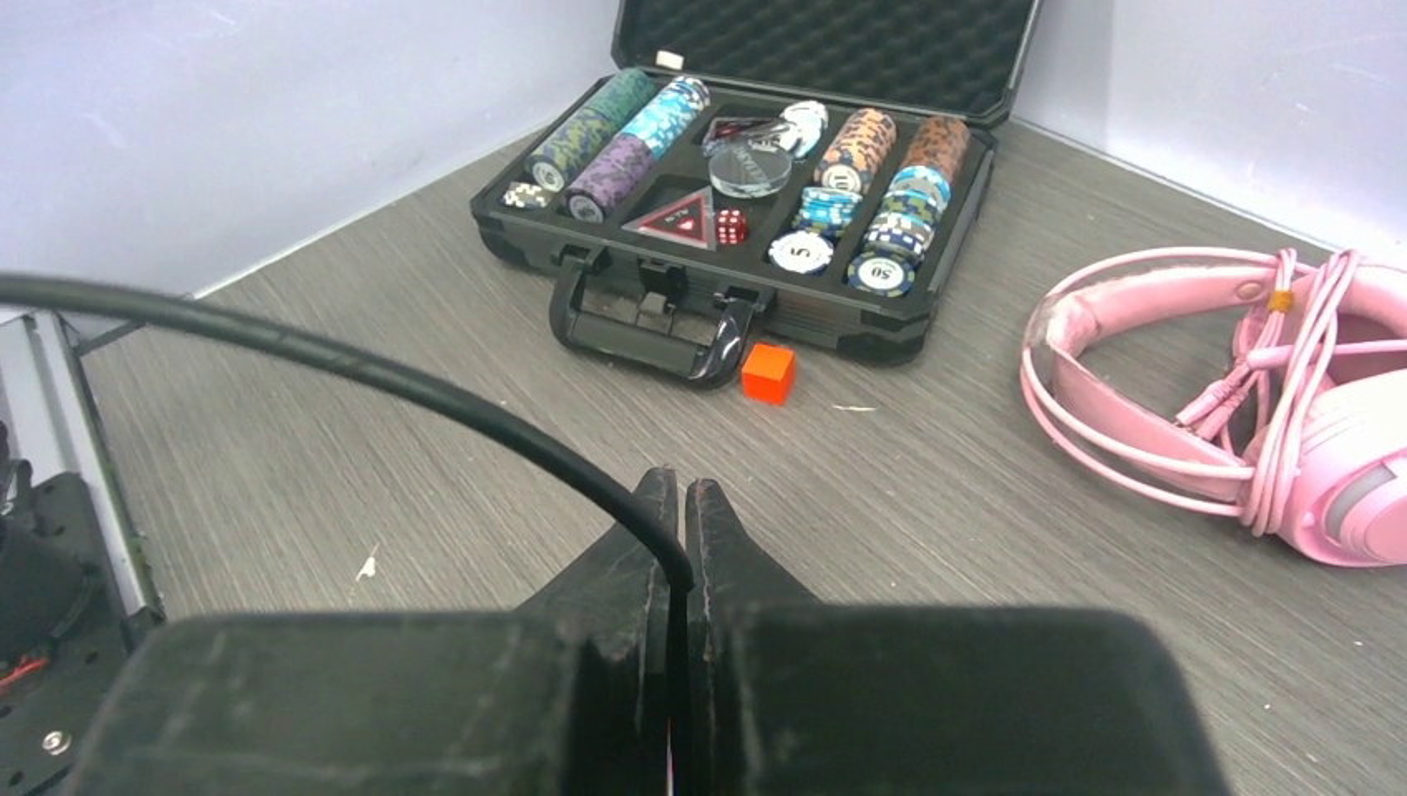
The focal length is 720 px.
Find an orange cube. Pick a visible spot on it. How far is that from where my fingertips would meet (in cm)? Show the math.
Where the fingertips would meet: at (680, 494), depth ≈ 14.9 cm
Orange cube: at (769, 368), depth ≈ 42.8 cm
Forward = object depth - fingertip depth = 42.8 - 14.9 = 27.9 cm
Right of the fingertips ≈ 4.7 cm
Down from the fingertips ≈ -4.1 cm
Distance = √(forward² + right² + down²) = √(27.9² + 4.7² + (-4.1)²) = 28.6 cm
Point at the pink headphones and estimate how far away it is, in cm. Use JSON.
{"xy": [1311, 488], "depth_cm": 30.3}
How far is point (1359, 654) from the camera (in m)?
0.32
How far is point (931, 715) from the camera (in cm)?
3.1
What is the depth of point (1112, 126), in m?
0.58
